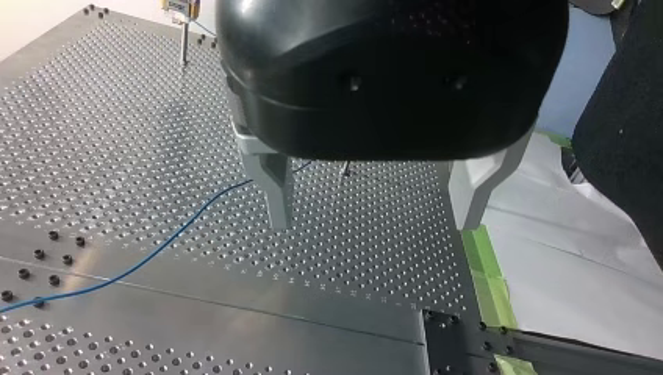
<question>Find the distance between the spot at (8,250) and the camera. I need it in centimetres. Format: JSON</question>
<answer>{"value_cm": 51.4}</answer>
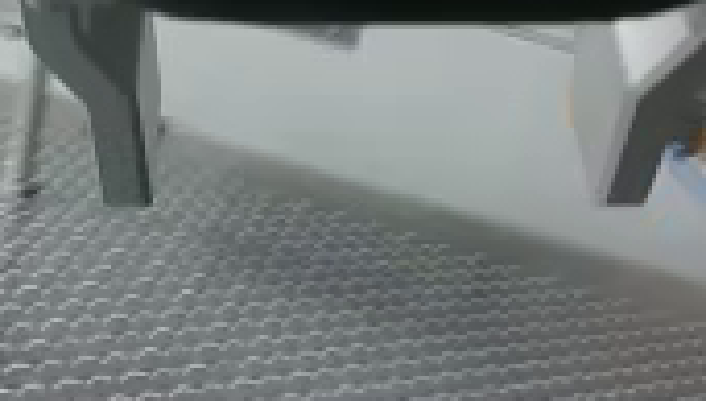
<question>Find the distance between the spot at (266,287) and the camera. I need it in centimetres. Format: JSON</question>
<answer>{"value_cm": 59.0}</answer>
